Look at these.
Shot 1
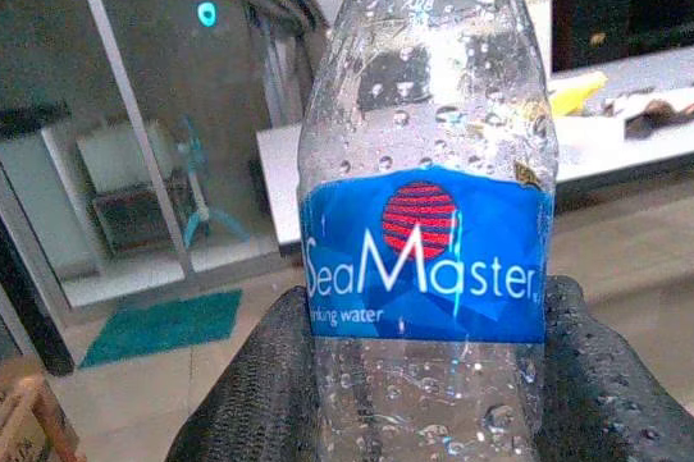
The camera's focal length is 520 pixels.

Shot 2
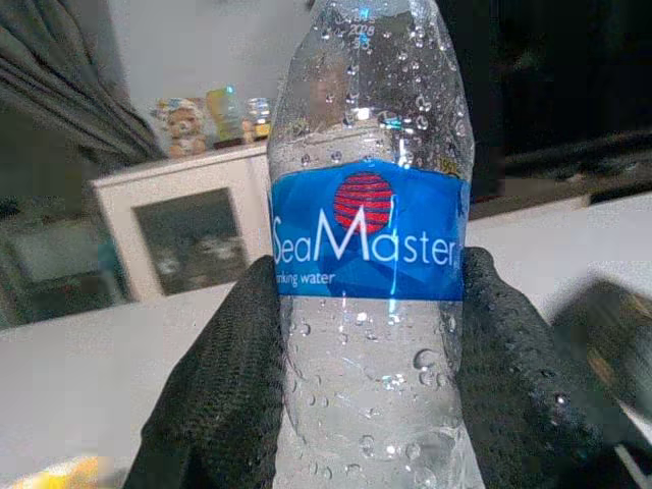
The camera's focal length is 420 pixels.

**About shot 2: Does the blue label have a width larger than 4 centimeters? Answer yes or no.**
no

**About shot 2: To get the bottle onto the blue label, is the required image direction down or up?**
down

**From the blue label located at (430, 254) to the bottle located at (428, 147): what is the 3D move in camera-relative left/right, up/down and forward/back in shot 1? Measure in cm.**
left: 0.0, up: 1.6, forward: 0.3

